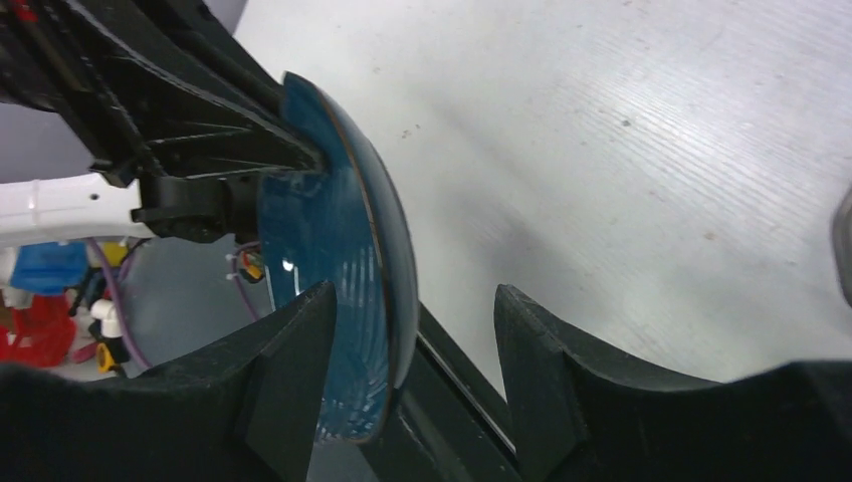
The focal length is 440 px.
Question: Should the hand be moved left or right to match up with the blue dish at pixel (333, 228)?
Answer: The lateral correction needed for the blue dish is to the left.

Question: What's the forward offset of the blue dish from the fingertips along the tool axis?
Answer: The fingertips would draw level with the blue dish after a forward move of 0.057 m.

